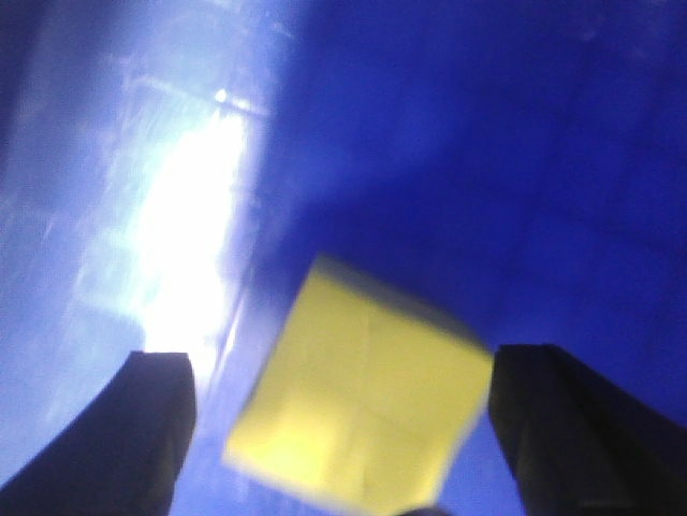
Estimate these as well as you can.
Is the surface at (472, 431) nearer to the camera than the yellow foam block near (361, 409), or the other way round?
The yellow foam block near (361, 409)
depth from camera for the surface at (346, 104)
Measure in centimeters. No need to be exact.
18 cm
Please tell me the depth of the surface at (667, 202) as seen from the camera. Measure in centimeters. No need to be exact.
20 cm
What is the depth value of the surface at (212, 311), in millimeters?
187 mm
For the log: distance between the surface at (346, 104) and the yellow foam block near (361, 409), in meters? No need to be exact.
0.10 m
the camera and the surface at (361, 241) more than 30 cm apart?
Nope
